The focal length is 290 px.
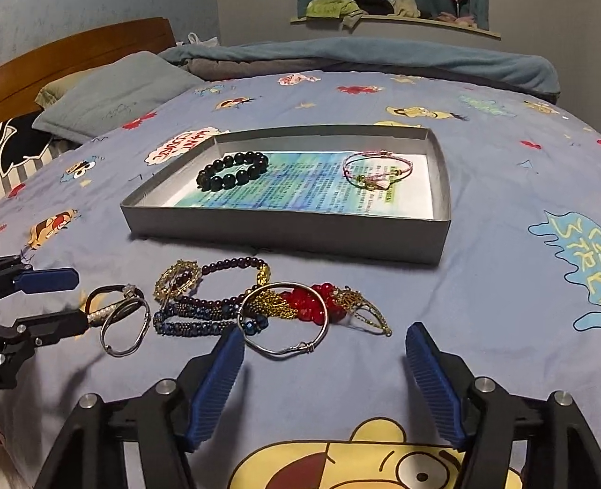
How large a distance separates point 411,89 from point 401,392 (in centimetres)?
79.6

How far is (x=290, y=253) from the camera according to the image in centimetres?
20.3

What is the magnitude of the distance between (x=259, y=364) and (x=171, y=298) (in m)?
0.084

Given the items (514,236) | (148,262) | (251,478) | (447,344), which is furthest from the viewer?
(148,262)

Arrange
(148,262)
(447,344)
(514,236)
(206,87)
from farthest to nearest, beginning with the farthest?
(206,87)
(148,262)
(514,236)
(447,344)

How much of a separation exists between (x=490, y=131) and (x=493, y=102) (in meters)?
0.311

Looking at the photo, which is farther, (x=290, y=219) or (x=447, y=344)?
(x=290, y=219)

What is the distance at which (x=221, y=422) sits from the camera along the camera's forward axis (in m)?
0.116

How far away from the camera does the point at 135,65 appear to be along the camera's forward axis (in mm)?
939

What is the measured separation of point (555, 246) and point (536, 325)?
3.72 inches

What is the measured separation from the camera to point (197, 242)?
0.234 m

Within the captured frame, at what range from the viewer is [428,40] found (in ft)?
5.318

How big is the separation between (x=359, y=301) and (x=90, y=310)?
0.213 meters

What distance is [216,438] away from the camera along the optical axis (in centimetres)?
10.9

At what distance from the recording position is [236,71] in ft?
3.558

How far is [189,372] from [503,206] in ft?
0.892

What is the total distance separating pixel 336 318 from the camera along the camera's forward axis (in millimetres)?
153

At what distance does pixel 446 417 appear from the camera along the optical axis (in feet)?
0.208

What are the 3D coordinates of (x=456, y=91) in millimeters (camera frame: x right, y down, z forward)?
(436, -449, 658)

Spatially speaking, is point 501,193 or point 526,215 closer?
point 526,215

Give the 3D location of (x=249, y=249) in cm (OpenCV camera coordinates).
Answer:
(-3.8, 0.3, 21.5)

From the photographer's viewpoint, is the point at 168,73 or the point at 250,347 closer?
the point at 250,347

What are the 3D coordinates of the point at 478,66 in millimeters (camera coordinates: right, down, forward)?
(656, -691, 787)
